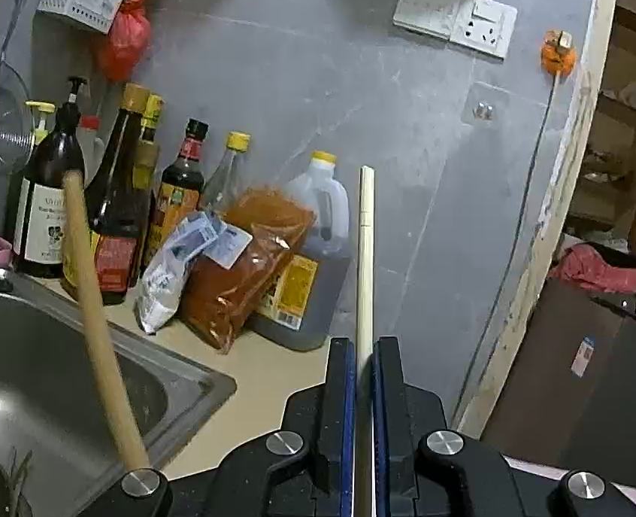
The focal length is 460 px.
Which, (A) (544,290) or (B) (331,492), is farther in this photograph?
(A) (544,290)

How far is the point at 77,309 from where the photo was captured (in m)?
0.499

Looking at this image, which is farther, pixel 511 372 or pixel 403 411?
pixel 511 372

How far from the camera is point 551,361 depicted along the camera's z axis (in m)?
1.215

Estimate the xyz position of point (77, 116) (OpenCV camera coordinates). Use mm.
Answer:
(-324, -183, 535)

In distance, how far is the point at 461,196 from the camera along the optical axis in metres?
0.625

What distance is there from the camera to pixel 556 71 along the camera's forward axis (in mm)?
561

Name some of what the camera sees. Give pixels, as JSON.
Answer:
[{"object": "pale chopstick", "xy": [363, 329]}]

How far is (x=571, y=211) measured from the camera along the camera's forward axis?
177.6cm

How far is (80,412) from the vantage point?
46.2 centimetres

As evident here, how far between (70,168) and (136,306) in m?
0.200

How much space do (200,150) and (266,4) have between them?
25.3cm

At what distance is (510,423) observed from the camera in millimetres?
1353

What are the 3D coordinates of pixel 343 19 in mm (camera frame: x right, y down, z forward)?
(34, -353, 620)

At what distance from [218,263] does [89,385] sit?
0.215 metres

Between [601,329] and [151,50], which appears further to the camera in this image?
[601,329]

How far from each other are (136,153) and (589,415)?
44.48 inches

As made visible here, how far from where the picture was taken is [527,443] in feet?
3.911
